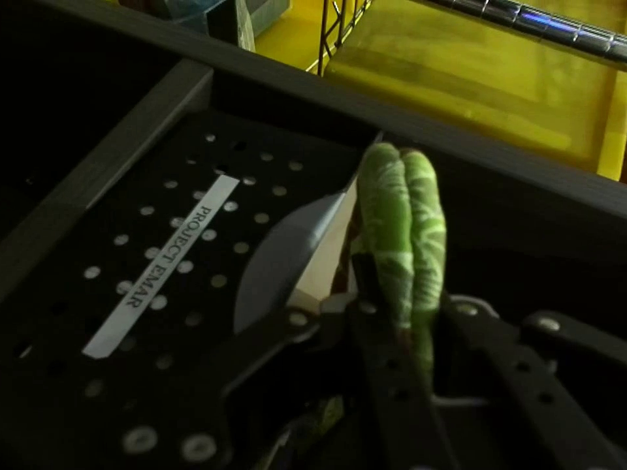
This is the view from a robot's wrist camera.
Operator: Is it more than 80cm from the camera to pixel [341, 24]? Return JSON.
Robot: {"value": false}
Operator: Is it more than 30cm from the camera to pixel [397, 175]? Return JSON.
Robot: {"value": false}
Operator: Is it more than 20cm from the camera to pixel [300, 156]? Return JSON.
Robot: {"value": true}
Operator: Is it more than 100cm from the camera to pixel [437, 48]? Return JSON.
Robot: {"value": false}
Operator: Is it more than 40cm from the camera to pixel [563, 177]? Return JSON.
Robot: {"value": false}
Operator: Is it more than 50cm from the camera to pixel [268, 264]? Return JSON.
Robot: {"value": false}
